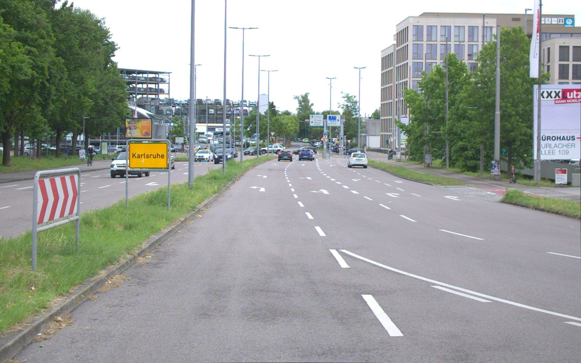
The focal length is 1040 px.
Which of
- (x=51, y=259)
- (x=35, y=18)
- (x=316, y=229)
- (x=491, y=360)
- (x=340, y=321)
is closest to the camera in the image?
(x=491, y=360)

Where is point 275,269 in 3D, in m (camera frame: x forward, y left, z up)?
(14.73, 0.19, -1.30)

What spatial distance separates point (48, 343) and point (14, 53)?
52185mm

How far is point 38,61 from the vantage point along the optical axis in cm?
6145

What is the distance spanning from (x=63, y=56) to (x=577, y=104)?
33.9 meters

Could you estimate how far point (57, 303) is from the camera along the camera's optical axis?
983 centimetres

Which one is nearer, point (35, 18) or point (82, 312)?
point (82, 312)

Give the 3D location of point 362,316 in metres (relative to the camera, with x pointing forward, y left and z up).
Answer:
(10.46, -0.74, -1.39)

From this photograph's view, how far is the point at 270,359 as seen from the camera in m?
8.21

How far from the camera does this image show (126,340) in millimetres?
8853

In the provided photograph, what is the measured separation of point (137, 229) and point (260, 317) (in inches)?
348

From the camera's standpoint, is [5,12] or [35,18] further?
[35,18]

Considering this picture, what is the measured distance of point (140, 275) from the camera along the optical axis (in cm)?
1356

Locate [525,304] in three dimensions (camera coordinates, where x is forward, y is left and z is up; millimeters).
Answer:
(11772, -2691, -1425)

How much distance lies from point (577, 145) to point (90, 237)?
1850 inches

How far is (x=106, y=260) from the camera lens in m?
13.2

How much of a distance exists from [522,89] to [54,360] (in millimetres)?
60912

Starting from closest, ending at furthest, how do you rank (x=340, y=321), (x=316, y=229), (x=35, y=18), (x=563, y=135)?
(x=340, y=321), (x=316, y=229), (x=563, y=135), (x=35, y=18)

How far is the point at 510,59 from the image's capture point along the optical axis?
68.4m

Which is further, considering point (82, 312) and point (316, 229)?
point (316, 229)

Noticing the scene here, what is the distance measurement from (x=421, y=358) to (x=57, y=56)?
220 feet

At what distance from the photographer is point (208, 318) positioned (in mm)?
10039

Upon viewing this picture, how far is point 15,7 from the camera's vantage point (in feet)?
231
